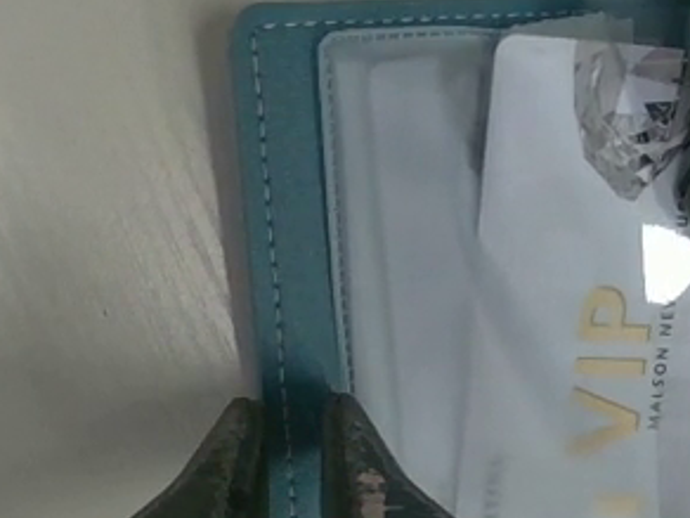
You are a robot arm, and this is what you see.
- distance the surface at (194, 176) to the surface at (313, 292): 1 inch.
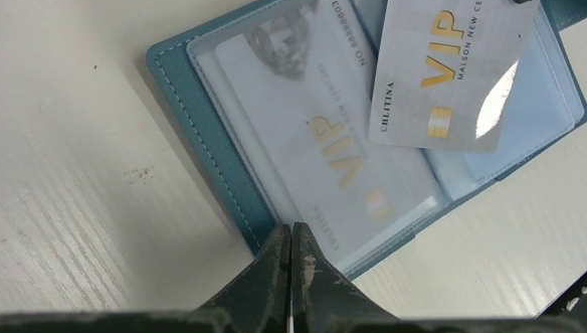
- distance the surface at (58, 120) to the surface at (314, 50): 3 inches.
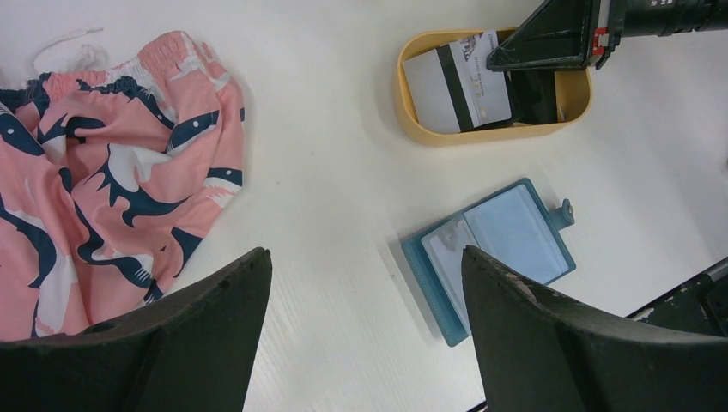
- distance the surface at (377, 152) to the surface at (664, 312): 13 inches.
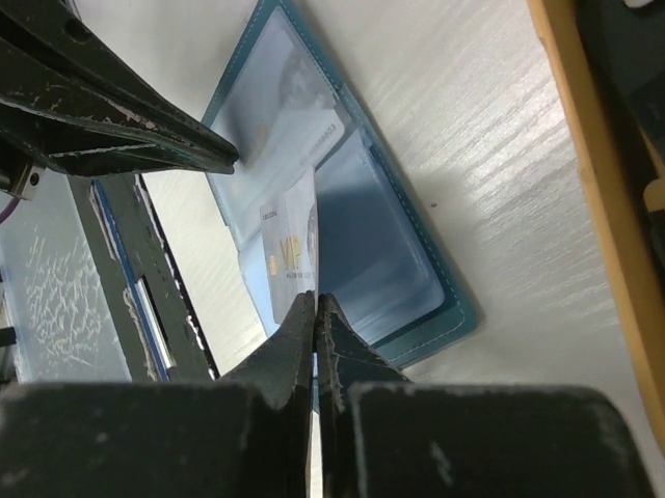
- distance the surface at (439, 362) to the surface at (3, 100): 7 inches.
